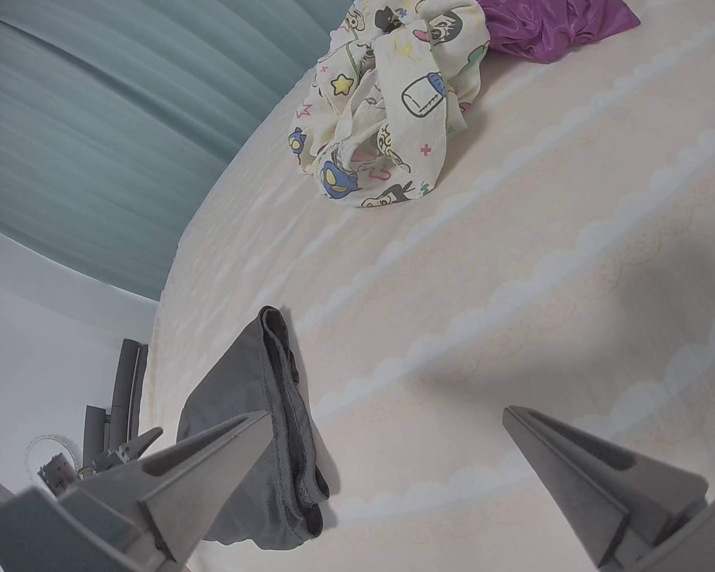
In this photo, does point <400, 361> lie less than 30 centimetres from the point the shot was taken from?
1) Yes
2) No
1
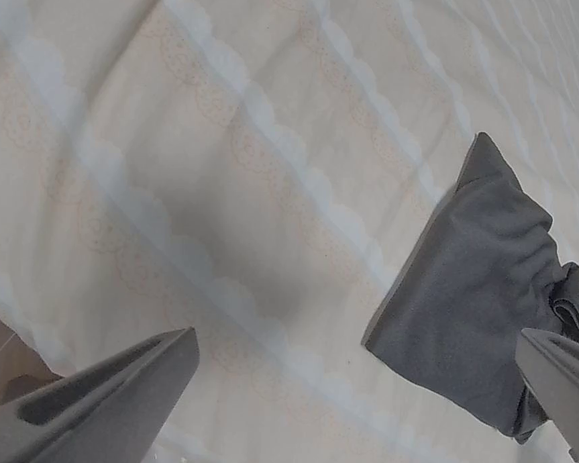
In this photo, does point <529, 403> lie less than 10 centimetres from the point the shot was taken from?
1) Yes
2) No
2
